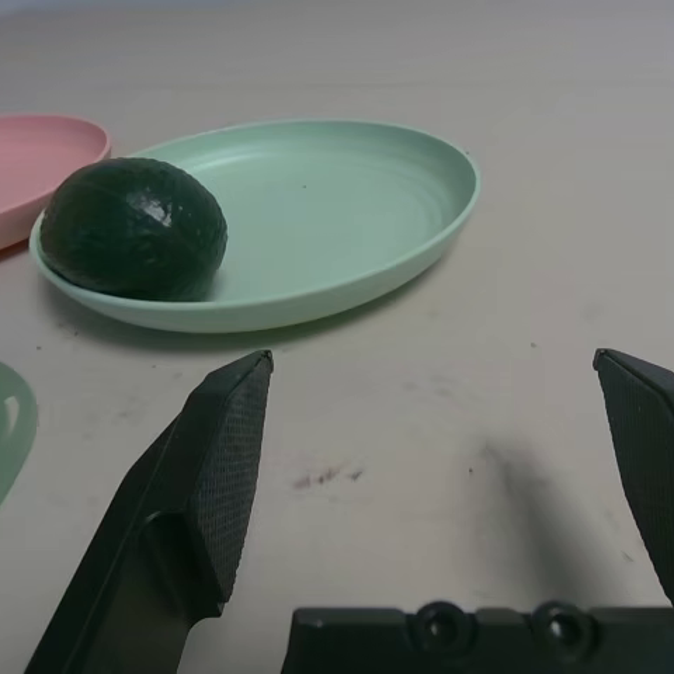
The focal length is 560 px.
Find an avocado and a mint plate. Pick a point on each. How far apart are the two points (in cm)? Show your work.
Avocado: at (131, 229), depth: about 17.2 cm
Mint plate: at (354, 197), depth: about 26.3 cm
Difference in the image plane: about 7.2 cm
Depth difference = 26.3 - 17.2 = 9.1 cm
Straight-line distance = sqrt(difference in the image plane^2 + depth difference^2) = sqrt(7.2^2 + 9.1^2) = 11.6 cm
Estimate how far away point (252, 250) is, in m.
0.235
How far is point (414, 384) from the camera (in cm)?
17.6
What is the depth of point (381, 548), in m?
0.134
